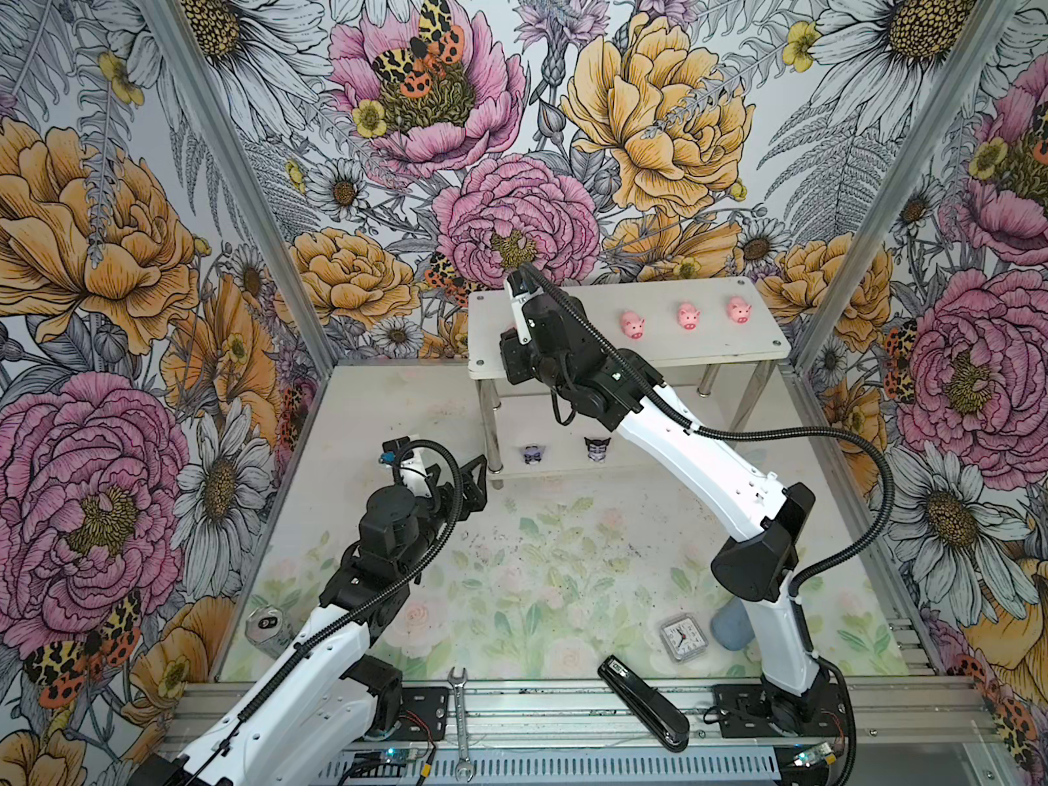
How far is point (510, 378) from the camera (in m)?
0.677
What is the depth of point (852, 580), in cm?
89.2
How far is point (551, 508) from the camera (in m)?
0.982
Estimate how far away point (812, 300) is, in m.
1.150
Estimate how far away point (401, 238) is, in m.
1.009
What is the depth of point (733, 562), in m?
0.535
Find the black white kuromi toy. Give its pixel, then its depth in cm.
(595, 450), 93.8 cm
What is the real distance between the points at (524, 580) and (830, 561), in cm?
51.7
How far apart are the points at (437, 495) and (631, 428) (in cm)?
30.5
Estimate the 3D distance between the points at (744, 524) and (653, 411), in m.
0.146
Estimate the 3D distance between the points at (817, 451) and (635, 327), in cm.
60.3
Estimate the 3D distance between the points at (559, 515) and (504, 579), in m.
0.161
